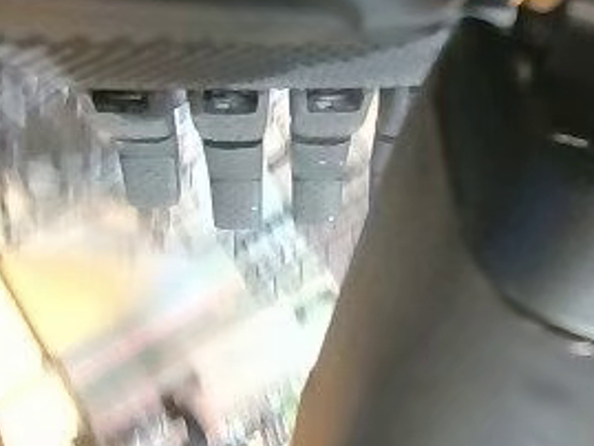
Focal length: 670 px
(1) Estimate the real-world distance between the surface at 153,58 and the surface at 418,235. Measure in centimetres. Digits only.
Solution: 4.0
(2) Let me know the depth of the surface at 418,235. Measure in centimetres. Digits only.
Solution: 5.7
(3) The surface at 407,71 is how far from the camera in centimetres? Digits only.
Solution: 8.7
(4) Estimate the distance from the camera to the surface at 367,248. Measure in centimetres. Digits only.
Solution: 6.5
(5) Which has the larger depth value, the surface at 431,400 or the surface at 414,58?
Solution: surface at 414,58
